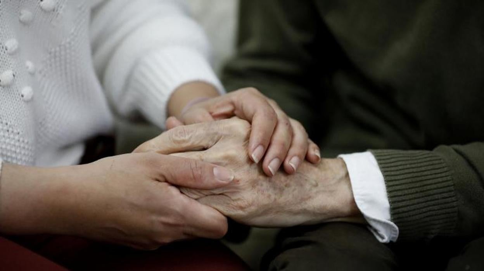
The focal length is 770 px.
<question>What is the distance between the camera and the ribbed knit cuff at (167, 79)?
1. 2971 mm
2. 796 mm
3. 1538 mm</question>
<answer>2.</answer>
